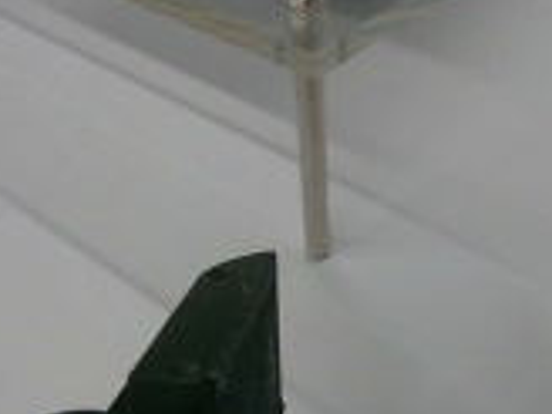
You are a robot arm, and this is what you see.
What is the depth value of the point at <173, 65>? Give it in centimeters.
Approximately 25.1 cm
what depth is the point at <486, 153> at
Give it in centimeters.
Approximately 19.7 cm
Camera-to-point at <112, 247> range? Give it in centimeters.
Approximately 20.4 cm
